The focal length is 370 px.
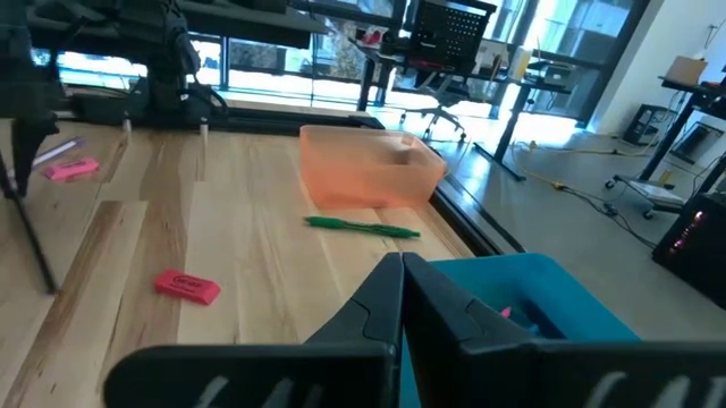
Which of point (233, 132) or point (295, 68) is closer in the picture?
point (233, 132)

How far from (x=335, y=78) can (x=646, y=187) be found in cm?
296.1

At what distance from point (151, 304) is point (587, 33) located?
5065 mm

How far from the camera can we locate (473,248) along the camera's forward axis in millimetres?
451

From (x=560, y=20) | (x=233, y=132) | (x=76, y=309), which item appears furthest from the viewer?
(x=560, y=20)

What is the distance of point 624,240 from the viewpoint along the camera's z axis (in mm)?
2516

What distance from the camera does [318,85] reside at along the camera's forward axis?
354.6 centimetres

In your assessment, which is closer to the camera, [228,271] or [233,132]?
[228,271]

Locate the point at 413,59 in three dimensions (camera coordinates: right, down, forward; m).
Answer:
(0.277, -0.925, 2.319)

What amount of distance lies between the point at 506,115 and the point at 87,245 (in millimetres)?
4036

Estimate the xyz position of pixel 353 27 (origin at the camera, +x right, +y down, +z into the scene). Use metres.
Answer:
(-0.149, -1.627, 3.345)

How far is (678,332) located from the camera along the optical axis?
1774 mm

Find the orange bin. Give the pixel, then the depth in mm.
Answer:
(369, 168), 457 mm

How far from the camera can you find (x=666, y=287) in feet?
6.92

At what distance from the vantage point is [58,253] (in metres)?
0.32

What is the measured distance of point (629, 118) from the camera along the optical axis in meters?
4.66

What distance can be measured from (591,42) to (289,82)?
3.45 m

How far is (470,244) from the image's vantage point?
0.46 meters
